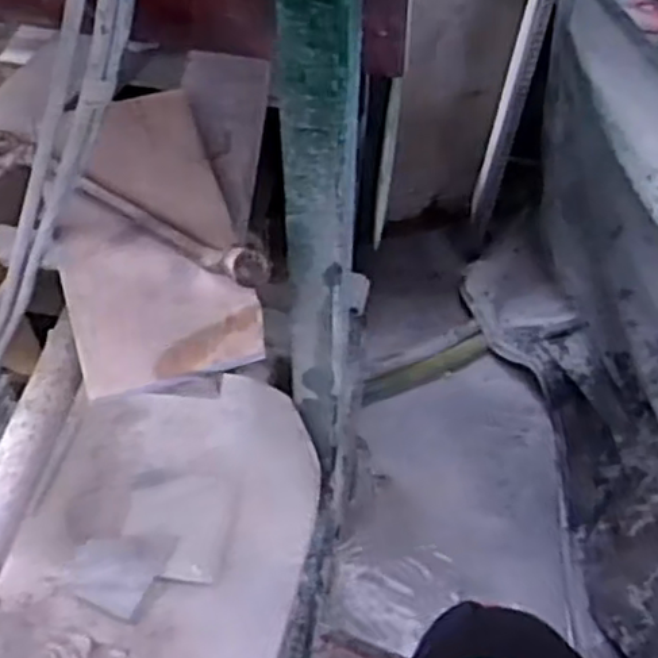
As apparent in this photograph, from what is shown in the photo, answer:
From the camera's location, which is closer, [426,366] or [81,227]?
[81,227]

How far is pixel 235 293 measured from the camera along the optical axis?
0.610m

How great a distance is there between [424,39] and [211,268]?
0.788 meters

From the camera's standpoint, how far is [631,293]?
112.6 cm

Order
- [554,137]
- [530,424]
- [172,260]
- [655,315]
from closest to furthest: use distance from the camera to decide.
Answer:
[172,260] < [655,315] < [554,137] < [530,424]

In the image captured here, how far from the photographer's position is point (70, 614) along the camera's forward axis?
0.846 meters

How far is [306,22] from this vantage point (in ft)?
1.569

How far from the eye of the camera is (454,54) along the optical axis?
130.6cm

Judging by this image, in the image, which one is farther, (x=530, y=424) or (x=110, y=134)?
(x=530, y=424)

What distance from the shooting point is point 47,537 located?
897 mm

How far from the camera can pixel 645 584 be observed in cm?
122.2

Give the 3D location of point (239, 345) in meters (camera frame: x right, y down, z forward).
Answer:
(-0.061, 0.010, 0.598)

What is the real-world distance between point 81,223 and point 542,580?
1.021 metres

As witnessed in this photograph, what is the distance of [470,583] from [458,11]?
859 mm

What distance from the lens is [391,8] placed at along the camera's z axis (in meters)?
0.571

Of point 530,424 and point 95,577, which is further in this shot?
point 530,424

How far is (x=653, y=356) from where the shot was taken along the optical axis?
1.149 metres

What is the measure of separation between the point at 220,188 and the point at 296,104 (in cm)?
14.8

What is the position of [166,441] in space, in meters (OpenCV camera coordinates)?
(-0.175, 0.120, 0.962)

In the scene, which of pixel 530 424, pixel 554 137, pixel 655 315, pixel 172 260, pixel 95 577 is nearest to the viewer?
pixel 172 260

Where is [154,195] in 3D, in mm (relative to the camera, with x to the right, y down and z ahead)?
(-131, -101, 649)

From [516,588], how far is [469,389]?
0.343 meters

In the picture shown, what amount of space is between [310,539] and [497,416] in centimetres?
69.5
